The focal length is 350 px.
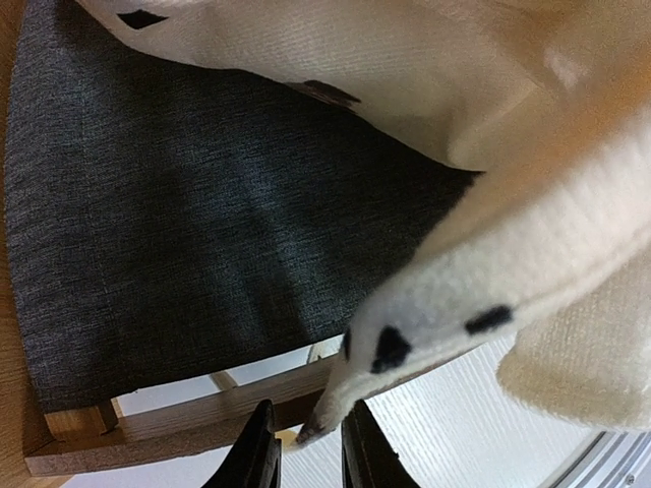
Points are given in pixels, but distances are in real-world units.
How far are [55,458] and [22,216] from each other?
0.108 m

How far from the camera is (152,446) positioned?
96 millimetres

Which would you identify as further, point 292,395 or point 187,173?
point 187,173

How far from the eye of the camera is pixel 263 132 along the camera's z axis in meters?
0.156

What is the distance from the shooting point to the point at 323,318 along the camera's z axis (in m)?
0.142

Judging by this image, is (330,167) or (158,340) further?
(330,167)

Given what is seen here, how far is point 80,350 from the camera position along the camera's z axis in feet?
0.386

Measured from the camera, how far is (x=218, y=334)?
0.134m

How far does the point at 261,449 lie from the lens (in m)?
0.069

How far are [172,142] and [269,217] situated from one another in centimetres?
5.9

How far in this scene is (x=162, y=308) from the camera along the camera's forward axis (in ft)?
0.432

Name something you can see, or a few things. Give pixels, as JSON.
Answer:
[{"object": "cushion", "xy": [427, 315]}]

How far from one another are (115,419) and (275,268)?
0.101 m

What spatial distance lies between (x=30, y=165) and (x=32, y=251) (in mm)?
44

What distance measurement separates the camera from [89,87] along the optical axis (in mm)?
144

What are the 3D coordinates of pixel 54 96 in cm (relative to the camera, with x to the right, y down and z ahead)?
(-14.0, -7.6, 13.7)

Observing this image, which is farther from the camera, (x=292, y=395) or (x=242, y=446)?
(x=292, y=395)

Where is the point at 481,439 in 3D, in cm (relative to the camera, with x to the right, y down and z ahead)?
(11.7, 14.2, 19.5)
